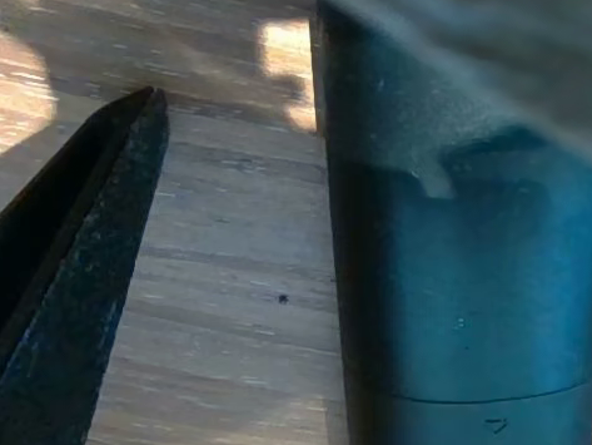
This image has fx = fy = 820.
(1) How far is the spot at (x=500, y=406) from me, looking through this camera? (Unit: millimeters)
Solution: About 127 mm
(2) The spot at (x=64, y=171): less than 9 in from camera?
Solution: Yes
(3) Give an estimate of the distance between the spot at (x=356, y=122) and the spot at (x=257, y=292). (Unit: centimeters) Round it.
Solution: About 5 cm
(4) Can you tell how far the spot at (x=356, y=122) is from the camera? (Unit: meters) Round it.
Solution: About 0.11 m
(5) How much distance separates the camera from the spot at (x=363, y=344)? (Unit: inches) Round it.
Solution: About 5 in
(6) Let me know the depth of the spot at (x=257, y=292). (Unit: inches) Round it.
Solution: About 6 in
